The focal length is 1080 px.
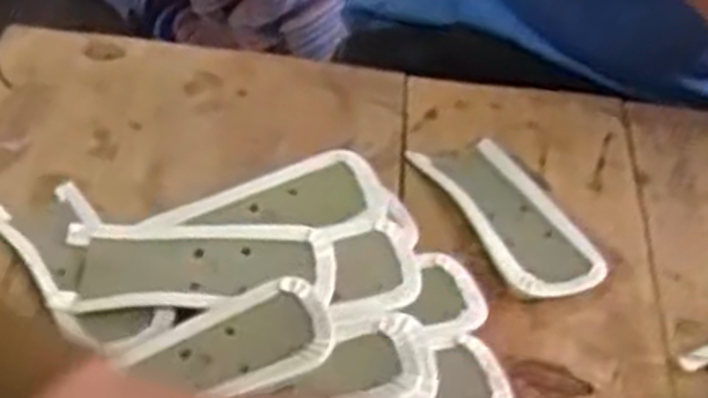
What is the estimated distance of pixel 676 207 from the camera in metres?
0.580

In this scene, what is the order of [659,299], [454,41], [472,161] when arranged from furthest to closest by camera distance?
[454,41]
[472,161]
[659,299]

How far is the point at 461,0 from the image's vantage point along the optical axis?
0.890m

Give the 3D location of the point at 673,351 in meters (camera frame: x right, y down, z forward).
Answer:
(0.141, 0.069, 0.502)

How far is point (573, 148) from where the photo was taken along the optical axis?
606 mm

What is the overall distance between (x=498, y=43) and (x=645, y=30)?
0.333 feet

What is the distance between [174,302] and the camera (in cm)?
44.6

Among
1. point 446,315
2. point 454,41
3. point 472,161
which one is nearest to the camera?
point 446,315

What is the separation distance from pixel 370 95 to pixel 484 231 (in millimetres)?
129

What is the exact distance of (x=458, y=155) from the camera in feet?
1.925

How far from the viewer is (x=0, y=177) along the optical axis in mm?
518

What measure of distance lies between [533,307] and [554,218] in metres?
0.053

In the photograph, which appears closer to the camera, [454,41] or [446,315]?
[446,315]

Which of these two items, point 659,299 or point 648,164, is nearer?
point 659,299

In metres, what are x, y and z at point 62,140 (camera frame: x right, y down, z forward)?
(-0.150, -0.031, 0.548)

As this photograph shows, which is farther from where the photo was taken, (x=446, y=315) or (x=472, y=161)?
(x=472, y=161)

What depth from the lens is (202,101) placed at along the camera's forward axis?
1.935 ft

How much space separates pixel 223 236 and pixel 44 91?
0.171 metres

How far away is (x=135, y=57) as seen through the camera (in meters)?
0.602

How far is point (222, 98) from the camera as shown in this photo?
1.946 feet

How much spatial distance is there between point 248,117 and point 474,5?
34.5 cm

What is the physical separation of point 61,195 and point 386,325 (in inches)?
7.21

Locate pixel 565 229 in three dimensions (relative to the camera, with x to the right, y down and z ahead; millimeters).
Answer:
(100, 15, 536)
